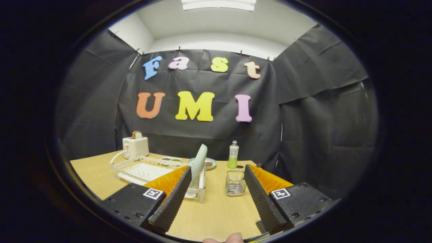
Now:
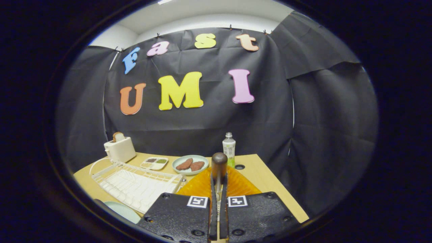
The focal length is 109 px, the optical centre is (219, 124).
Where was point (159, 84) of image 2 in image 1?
[178, 97]
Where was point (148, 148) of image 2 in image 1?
[159, 150]
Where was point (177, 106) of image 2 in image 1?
[192, 118]
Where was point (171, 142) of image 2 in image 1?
[181, 147]
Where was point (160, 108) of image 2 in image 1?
[176, 117]
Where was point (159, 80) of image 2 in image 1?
[178, 93]
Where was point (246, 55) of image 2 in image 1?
[250, 82]
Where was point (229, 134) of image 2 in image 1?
[235, 141]
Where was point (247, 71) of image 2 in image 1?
[249, 97]
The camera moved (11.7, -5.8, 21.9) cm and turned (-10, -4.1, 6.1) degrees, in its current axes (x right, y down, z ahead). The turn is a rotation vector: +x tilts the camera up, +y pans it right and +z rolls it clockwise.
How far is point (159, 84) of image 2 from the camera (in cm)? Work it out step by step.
In image 1: (178, 97)
Lens distortion: too large to triangulate
Estimated depth ≈ 74.2 cm
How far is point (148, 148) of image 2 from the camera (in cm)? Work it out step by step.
In image 1: (159, 150)
Lens distortion: too large to triangulate
Estimated depth ≈ 78.1 cm
